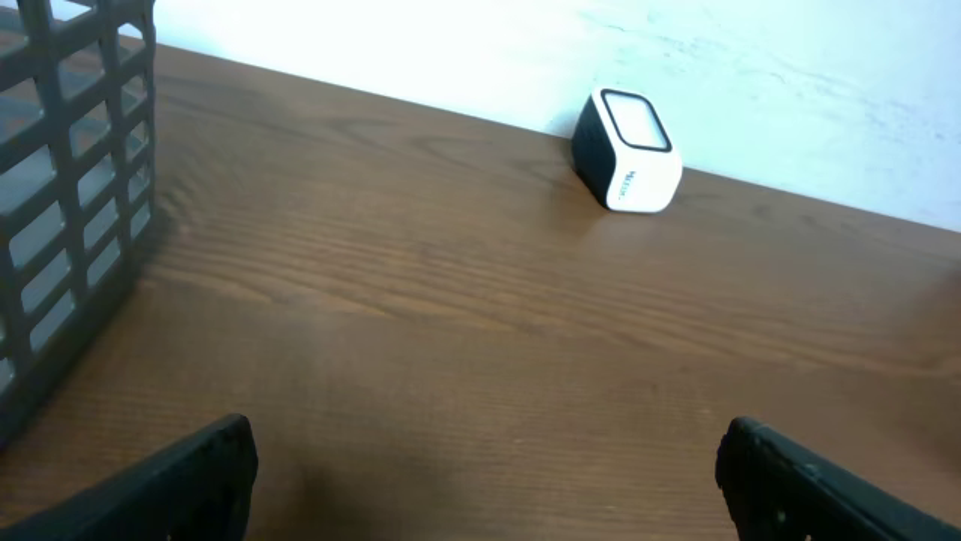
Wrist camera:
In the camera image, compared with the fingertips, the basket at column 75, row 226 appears higher.
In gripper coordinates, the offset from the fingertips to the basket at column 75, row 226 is 0.158 m to the left, 0.006 m up and 0.104 m forward.
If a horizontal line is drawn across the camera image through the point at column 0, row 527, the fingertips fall above it.
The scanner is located 0.429 m from the end effector's fingertips.
